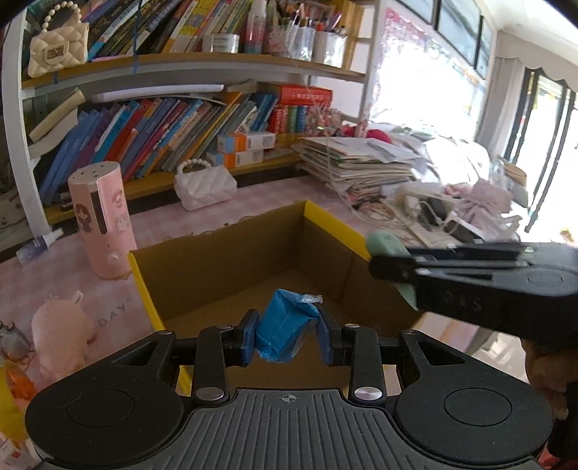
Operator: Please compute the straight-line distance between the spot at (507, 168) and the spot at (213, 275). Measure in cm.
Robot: Roughly 373.3 cm
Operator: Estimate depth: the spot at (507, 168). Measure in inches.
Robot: Roughly 97.8 in
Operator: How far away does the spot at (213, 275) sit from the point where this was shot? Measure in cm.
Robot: Roughly 33.1 cm
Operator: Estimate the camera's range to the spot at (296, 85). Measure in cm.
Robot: Roughly 74.6 cm
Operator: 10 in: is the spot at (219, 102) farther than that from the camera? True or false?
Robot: True
